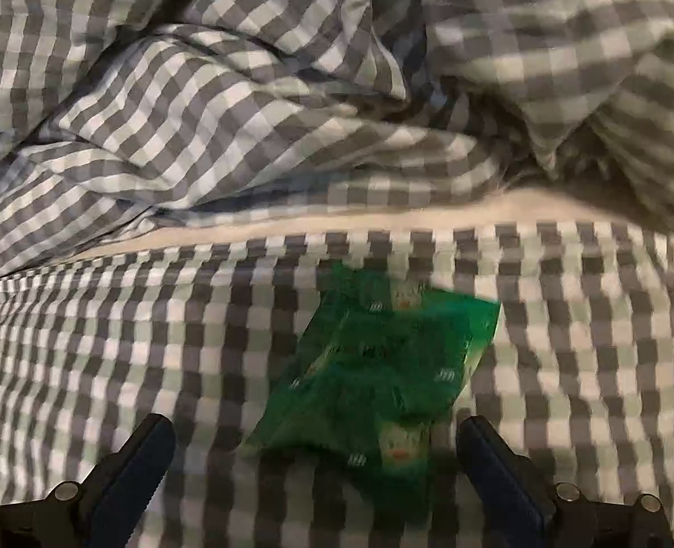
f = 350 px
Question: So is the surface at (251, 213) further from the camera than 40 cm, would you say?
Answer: No

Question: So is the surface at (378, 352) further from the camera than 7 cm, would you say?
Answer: Yes

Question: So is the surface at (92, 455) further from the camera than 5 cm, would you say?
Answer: Yes

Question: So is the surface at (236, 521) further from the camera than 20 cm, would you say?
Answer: No

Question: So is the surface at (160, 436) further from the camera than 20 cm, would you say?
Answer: No

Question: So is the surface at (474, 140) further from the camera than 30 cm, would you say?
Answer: No

